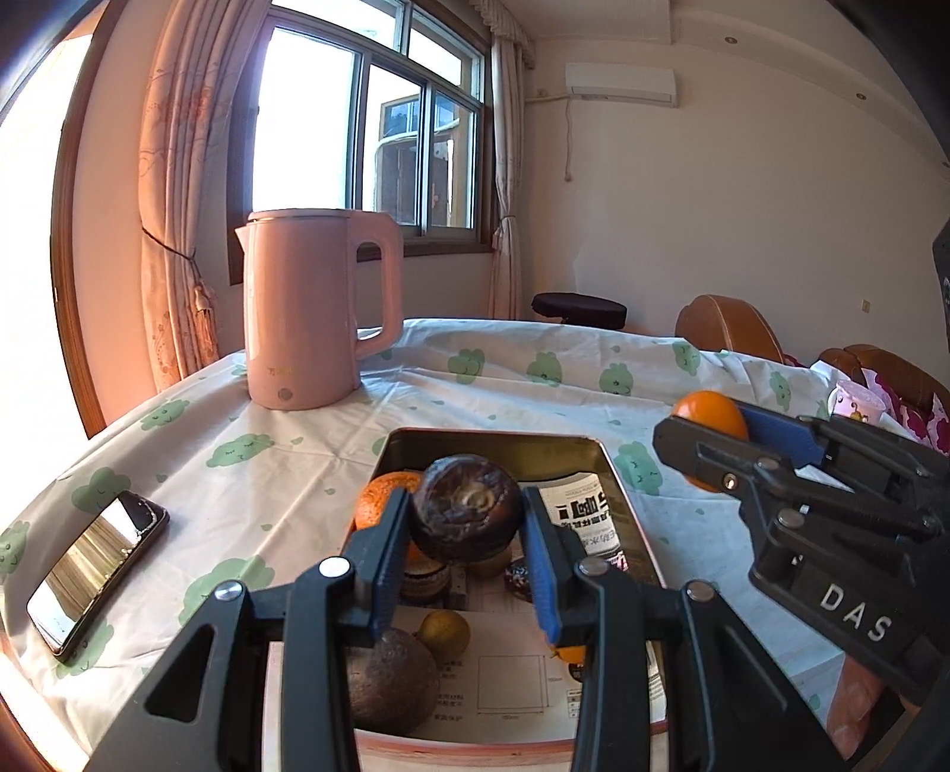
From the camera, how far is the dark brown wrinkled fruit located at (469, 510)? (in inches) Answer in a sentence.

The dark brown wrinkled fruit located at (469, 510) has a depth from the camera of 4.1 inches.

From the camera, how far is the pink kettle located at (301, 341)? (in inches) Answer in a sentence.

The pink kettle located at (301, 341) has a depth from the camera of 13.7 inches.

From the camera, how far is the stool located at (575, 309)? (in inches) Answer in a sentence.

The stool located at (575, 309) has a depth from the camera of 78.9 inches.

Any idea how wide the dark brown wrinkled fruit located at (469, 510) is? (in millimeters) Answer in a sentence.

In reality, the dark brown wrinkled fruit located at (469, 510) is 34 millimeters wide.

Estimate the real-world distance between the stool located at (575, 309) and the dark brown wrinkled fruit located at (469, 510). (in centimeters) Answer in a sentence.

The stool located at (575, 309) and the dark brown wrinkled fruit located at (469, 510) sit about 209.4 centimeters from each other.

